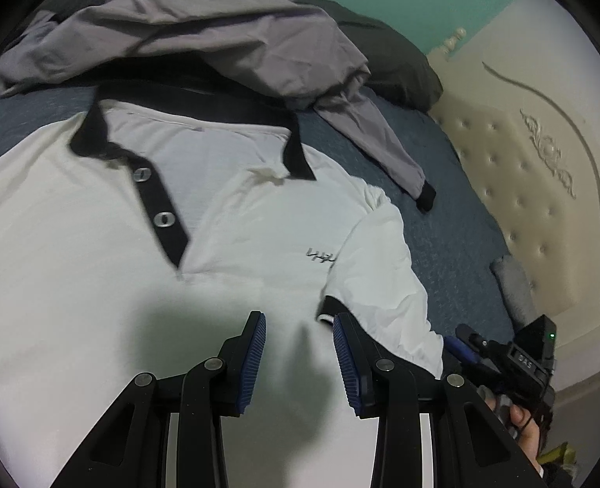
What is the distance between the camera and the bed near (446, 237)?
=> 16.0 inches
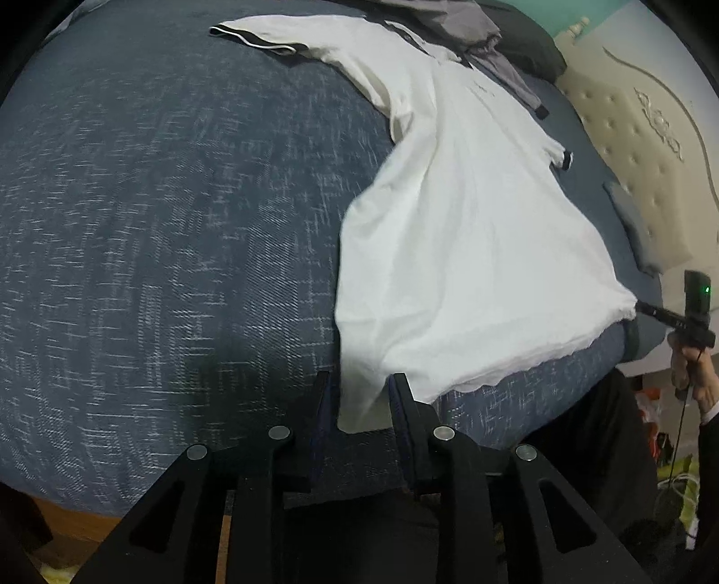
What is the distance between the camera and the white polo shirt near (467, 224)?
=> 7.9 inches
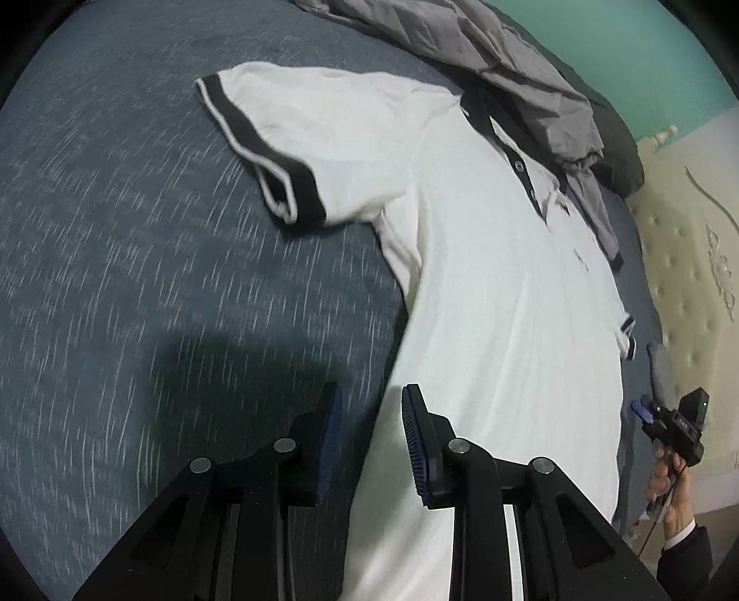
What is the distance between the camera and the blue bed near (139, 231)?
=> 3.8 inches
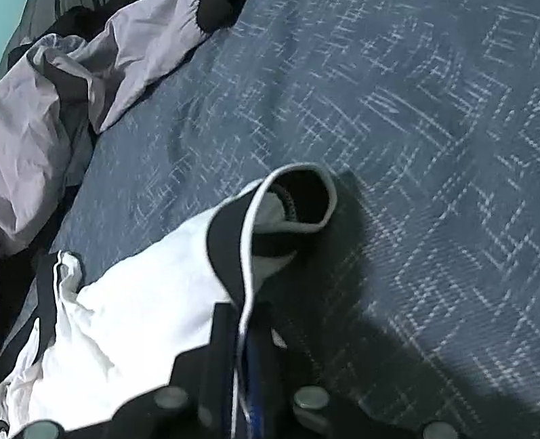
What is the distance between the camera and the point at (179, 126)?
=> 10.8 inches
